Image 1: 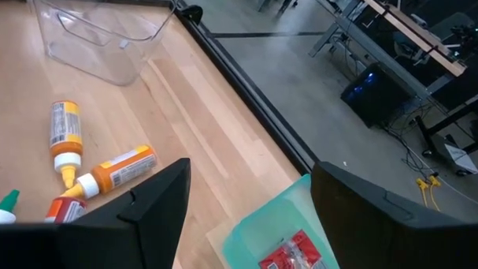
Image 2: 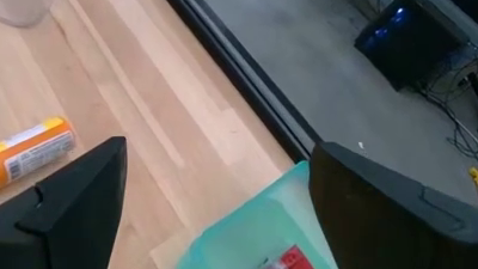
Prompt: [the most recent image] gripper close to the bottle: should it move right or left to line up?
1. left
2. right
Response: 1. left

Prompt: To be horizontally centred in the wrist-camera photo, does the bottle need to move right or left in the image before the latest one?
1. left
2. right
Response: 2. right

